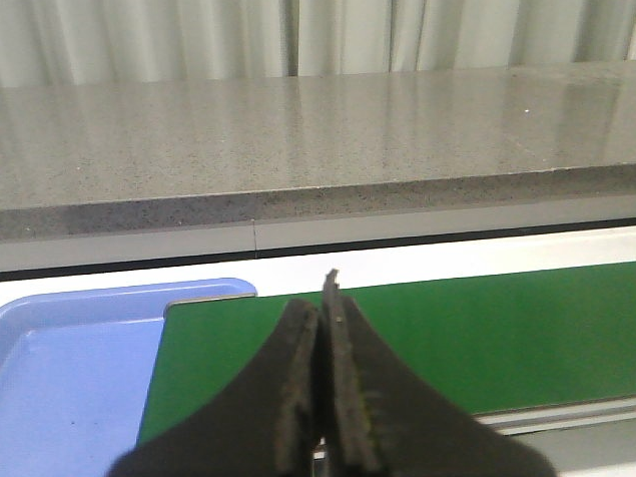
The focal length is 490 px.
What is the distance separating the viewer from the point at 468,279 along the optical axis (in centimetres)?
45.3

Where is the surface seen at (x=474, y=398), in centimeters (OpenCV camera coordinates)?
(10.5, 10.7, 33.8)

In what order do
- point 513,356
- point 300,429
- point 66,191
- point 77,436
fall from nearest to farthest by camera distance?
point 300,429 < point 513,356 < point 77,436 < point 66,191

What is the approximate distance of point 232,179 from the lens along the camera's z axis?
607 mm

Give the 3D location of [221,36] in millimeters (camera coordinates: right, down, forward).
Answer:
(-214, -450, 1083)

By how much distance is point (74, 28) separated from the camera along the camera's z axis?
1025 mm

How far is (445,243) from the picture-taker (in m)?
0.653

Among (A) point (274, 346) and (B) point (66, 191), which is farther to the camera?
(B) point (66, 191)

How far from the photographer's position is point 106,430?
40.2 cm

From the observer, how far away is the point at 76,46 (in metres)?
1.044

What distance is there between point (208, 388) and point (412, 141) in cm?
50.6

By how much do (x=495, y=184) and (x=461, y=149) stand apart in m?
0.102

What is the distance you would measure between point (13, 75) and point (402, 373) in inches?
49.04

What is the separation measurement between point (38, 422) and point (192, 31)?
3.006 ft

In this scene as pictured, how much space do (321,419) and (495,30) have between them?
49.61 inches

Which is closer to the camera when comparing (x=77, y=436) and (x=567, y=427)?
(x=567, y=427)

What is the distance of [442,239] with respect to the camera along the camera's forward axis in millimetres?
656

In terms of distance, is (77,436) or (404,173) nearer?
(77,436)

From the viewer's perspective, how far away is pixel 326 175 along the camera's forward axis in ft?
2.018

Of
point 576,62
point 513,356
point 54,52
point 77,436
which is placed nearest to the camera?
point 513,356

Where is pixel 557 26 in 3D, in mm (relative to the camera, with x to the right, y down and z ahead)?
(580, -514, 1178)

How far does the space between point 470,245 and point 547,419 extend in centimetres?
32.9

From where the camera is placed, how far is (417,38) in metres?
1.142
